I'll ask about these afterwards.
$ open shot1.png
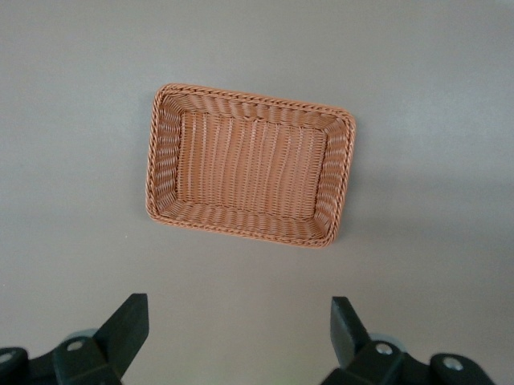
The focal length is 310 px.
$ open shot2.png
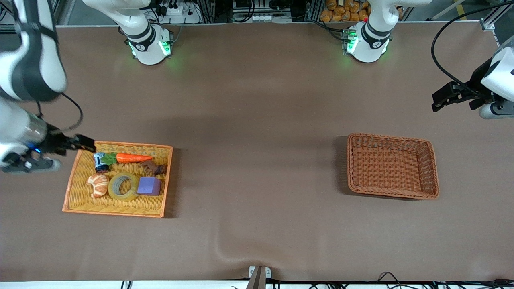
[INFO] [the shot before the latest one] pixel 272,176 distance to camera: 59.2cm
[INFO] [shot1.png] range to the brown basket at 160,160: 55.5cm
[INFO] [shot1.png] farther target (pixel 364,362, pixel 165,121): Pixel 165,121
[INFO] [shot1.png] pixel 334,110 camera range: 51.5cm
